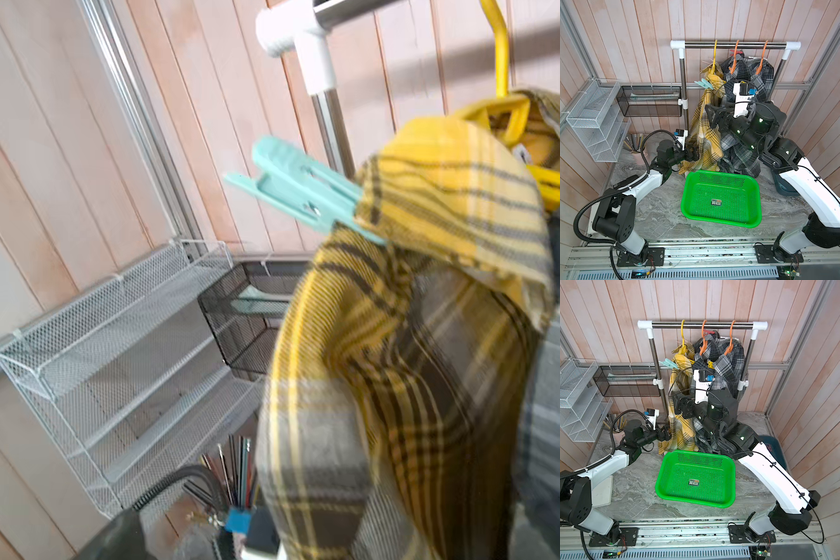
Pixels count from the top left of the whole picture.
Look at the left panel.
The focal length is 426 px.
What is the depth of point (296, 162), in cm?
15.5
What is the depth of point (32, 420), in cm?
62.4
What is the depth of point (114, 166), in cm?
71.9
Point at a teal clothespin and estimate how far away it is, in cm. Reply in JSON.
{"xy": [298, 193], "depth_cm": 16.7}
